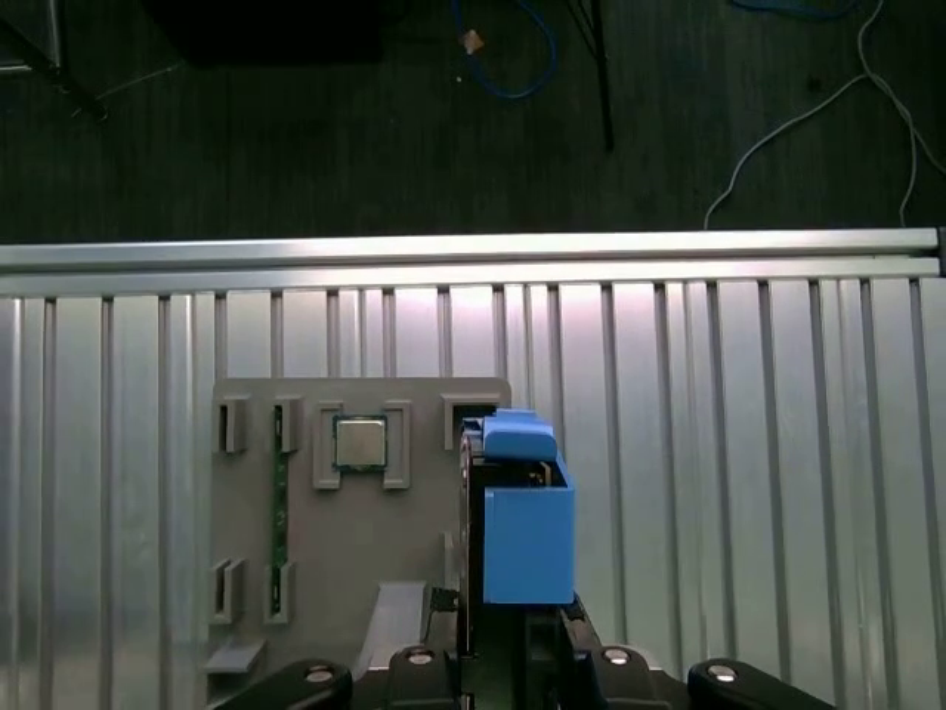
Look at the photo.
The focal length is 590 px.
To grasp the small square silver processor chip, the gripper must open about 0.033 m.
Looking through the camera, the small square silver processor chip is about 0.389 m away.
